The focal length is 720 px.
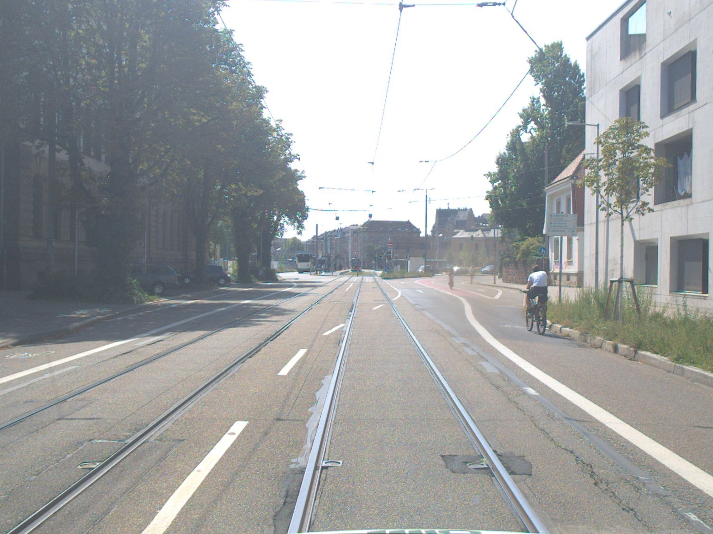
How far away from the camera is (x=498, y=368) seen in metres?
10.7

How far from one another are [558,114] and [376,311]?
56.5m

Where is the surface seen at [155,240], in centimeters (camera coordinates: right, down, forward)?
(-1502, -185, 5444)

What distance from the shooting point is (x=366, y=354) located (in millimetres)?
12359

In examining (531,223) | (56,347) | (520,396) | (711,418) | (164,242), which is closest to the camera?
(711,418)

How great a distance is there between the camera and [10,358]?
43.4ft

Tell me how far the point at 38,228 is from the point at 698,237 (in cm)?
3022

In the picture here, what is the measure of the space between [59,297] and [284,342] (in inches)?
685

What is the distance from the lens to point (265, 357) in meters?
11.9

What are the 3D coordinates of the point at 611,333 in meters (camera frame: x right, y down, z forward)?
(5.31, 1.34, 14.81)

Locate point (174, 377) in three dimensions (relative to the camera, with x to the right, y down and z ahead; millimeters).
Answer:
(-2456, 1426, 9830)

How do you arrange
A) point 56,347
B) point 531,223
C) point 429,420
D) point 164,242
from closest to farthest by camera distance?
1. point 429,420
2. point 56,347
3. point 164,242
4. point 531,223

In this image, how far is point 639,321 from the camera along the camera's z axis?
1409 cm

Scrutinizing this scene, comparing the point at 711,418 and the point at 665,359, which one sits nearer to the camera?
the point at 711,418

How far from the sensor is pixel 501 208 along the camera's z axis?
75010mm

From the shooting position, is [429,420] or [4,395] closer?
[429,420]

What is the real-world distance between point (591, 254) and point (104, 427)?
34413 millimetres

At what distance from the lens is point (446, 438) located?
21.7ft

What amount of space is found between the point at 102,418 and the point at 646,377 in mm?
7634

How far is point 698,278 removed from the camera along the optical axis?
85.2ft

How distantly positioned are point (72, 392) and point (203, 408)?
7.04 feet

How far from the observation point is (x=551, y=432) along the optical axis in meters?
6.82

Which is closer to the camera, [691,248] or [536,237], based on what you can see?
[691,248]
